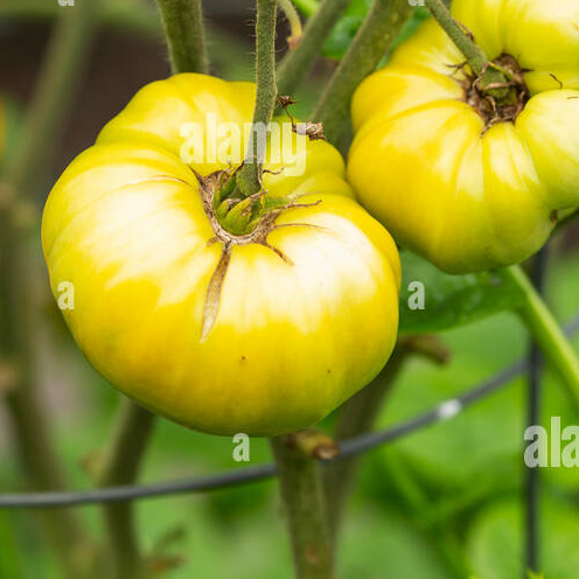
Prompt: Please determine how far apart the spot at <153, 146> and the tomato calyx @ <236, 228> are. Measure in cm.
Response: 3 cm

Prompt: In this picture, how far from the camera is the tomato calyx @ <236, 228>, in cm?
Response: 46 cm

Prompt: depth from camera for the spot at <378, 154>
Measure in cm.
Response: 47 cm

Prompt: Find the depth of the yellow tomato @ <218, 266>. Measure in cm.
Response: 45 cm

